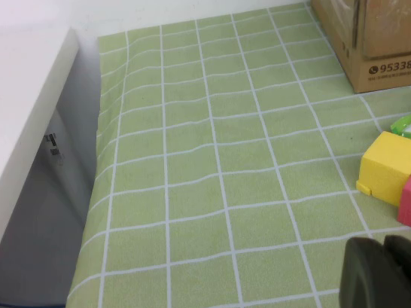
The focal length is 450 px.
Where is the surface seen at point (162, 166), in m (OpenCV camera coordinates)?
(-0.041, 0.011, 0.424)

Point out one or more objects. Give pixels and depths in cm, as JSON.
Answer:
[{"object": "white shelf", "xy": [6, 119], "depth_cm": 47.7}, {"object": "yellow cube", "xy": [389, 166], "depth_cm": 33.3}]

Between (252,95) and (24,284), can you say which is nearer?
(252,95)

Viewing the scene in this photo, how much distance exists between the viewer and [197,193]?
0.39 meters

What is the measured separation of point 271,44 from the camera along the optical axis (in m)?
0.57

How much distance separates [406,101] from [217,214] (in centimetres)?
22.1

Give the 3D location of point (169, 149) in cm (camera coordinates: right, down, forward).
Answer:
(-3.5, -0.4, 44.2)

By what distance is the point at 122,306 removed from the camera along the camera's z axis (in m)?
0.32

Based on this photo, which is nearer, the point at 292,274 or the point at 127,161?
the point at 292,274

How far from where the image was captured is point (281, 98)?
0.48 m

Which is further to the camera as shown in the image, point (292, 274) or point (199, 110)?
point (199, 110)

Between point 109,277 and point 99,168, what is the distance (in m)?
0.14

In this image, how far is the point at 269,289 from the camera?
12.34 inches

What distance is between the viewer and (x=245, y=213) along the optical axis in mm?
366

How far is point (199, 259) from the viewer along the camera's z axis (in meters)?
0.34

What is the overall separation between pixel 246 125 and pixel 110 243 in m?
0.18

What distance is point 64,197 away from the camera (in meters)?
0.87

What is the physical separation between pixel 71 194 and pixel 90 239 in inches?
17.64
